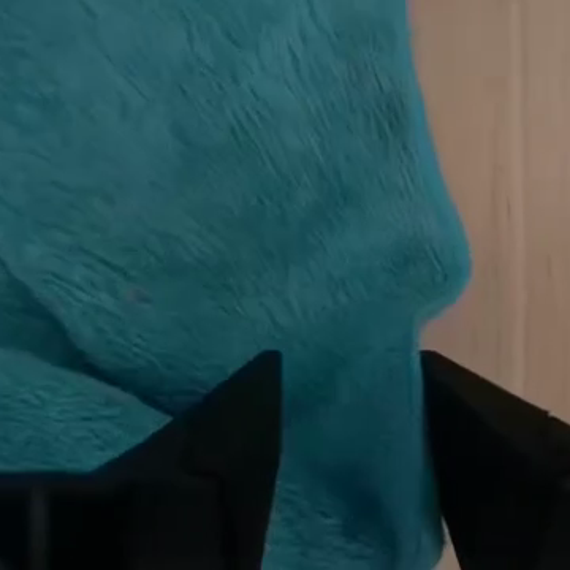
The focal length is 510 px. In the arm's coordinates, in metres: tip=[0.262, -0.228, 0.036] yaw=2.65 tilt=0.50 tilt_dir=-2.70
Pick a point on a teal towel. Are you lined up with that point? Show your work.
Teal towel: at (122, 198)
Going straight down, the gripper lands at: (325, 369)
Error right in the picture ≈ -0.048 m
Error up in the picture ≈ 0.043 m
Picture right, in the arm's axes = (cos(yaw), sin(yaw)) = (cos(2.65), sin(2.65)) = (-0.882, 0.472)
Picture up, in the arm's axes = (-sin(yaw), cos(yaw)) = (-0.472, -0.882)
Move = error right × picture right + error up × picture up = -0.048 × (-0.882, 0.472) + 0.043 × (-0.472, -0.882) = (0.022, -0.061) m
New position = tip + move = (0.262, -0.228) + (0.022, -0.061) = (0.284, -0.289) m
Distance to move = √(0.022² + (-0.061)²) = 0.065 m
Lined up (within 0.02 m)? 0.065 ≥ 0.02, so no
